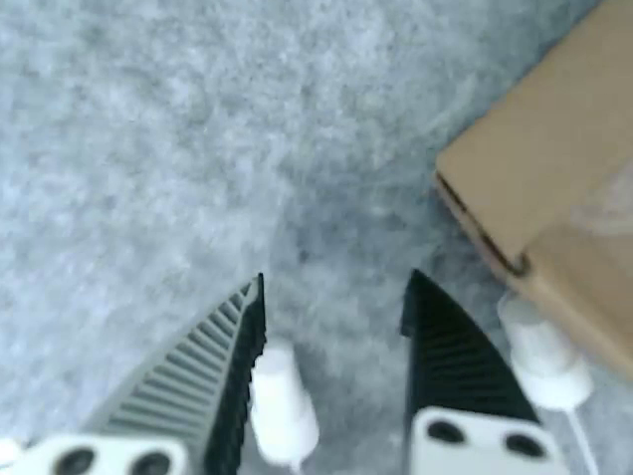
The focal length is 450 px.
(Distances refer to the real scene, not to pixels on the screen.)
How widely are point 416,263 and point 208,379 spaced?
82 mm

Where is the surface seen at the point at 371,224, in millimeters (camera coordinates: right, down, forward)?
(17, -4, 142)

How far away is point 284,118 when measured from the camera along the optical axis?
5.03 inches

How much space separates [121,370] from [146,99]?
106mm

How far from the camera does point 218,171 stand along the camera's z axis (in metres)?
0.136

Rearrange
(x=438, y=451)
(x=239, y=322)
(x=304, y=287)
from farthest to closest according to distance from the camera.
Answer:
(x=304, y=287) > (x=239, y=322) > (x=438, y=451)

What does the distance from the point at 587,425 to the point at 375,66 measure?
0.536 ft

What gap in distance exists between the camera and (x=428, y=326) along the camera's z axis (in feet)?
0.354

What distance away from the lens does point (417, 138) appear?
0.419 ft

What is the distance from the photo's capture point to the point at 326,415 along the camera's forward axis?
7.38 inches

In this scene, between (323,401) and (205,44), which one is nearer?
(205,44)

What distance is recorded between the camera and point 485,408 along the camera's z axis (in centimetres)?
8.4

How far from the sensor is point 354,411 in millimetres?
186

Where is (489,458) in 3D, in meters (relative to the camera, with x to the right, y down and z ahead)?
(0.028, 0.035, 0.072)

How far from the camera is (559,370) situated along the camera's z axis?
5.18 inches

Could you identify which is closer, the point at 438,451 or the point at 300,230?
the point at 438,451

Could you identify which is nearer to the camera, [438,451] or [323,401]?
[438,451]

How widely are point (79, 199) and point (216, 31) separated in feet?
0.226

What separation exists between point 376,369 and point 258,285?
0.236 ft

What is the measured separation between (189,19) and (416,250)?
0.306ft

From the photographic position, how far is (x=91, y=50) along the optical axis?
0.121 m

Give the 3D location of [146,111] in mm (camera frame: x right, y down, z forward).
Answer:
(-48, -36, 128)

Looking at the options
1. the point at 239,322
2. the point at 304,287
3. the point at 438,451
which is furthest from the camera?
the point at 304,287
